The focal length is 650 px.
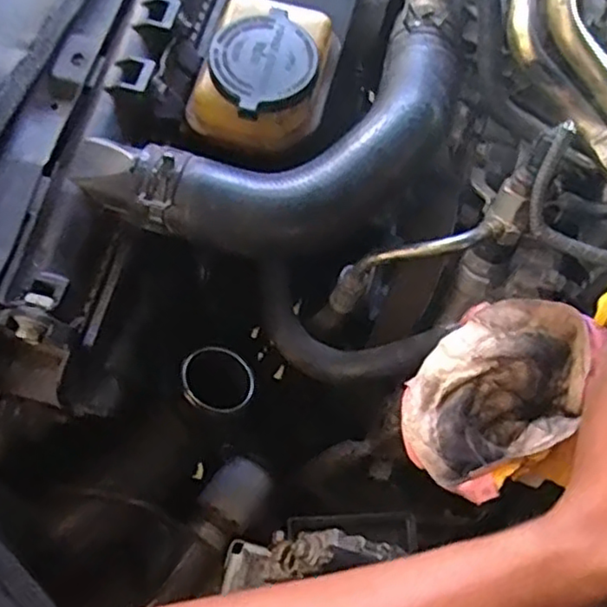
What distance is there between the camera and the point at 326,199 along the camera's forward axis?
1.265 ft

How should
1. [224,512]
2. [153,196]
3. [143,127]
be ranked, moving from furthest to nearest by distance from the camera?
[224,512] → [143,127] → [153,196]

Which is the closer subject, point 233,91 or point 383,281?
point 233,91

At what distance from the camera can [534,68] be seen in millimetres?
388

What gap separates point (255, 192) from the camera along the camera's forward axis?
37.4 centimetres

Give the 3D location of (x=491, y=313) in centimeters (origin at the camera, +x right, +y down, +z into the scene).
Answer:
(10.7, 0.6, 37.0)

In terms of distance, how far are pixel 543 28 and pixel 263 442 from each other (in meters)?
0.39

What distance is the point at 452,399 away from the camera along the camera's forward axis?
14.31 inches

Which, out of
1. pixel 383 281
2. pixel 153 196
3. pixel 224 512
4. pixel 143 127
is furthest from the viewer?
pixel 224 512

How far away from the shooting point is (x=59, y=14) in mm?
430

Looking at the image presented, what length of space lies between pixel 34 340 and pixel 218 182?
133 millimetres

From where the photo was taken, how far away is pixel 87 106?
40.5 cm

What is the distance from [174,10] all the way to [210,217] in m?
0.15

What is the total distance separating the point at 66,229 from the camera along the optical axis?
37.1 centimetres

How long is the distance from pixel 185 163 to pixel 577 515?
26.8cm

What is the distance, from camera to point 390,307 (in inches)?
19.18

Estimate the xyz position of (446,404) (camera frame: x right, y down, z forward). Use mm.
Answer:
(80, 57, 364)

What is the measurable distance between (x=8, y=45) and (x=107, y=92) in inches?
3.08

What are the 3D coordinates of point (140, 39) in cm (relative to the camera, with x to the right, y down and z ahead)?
(-10.5, -17.0, 42.0)

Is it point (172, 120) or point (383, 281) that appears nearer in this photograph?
point (172, 120)

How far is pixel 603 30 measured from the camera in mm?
402

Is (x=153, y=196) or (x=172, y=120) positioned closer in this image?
(x=153, y=196)

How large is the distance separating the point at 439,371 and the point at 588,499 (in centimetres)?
11.7
